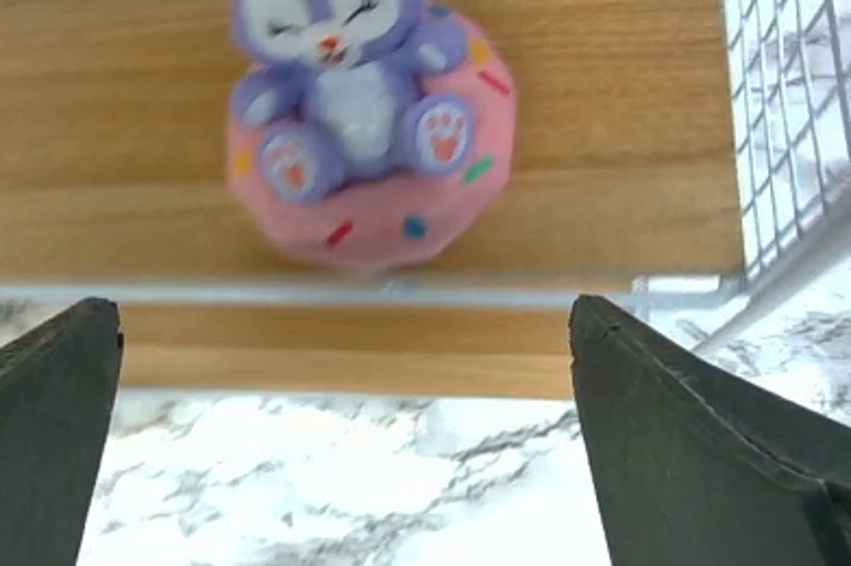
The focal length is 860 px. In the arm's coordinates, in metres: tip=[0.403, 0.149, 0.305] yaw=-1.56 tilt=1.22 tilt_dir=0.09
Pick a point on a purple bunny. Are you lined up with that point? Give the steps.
Purple bunny: pixel (342, 38)
Spot straight below the gripper: (487, 439)
Error right in the picture ≈ 0.002 m
Error up in the picture ≈ 0.052 m
Picture right, in the arm's axes = (cos(yaw), sin(yaw)) = (cos(-1.56), sin(-1.56)) = (0.011, -1.000)
Picture up, in the arm's axes = (-sin(yaw), cos(yaw)) = (1.000, 0.011)
Move = error right * picture right + error up * picture up = 0.002 * (0.011, -1.000) + 0.052 * (1.000, 0.011) = (0.052, -0.001) m
New position = tip + move = (0.403, 0.149) + (0.052, -0.001) = (0.455, 0.148) m
Distance to move = sqrt(0.052^2 + (-0.001)^2) = 0.052 m
Lined up (within 0.02 m)? 0.052 >= 0.02, so no
